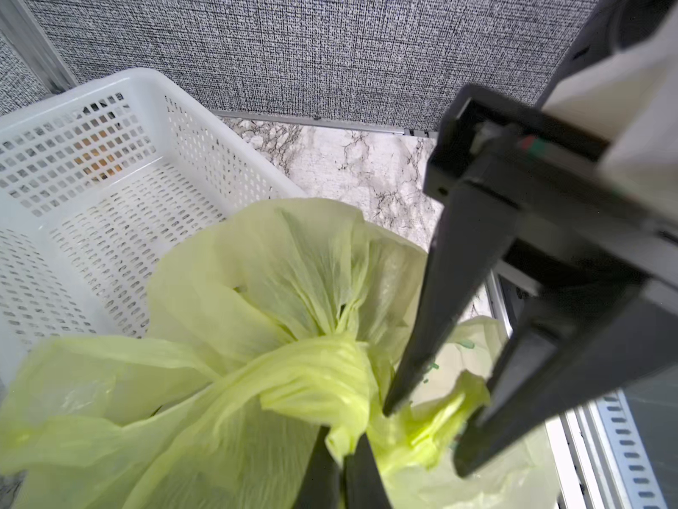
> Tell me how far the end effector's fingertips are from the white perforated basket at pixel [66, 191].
Distance from the claw tips to the white perforated basket at pixel [66, 191] is estimated at 0.448 metres.
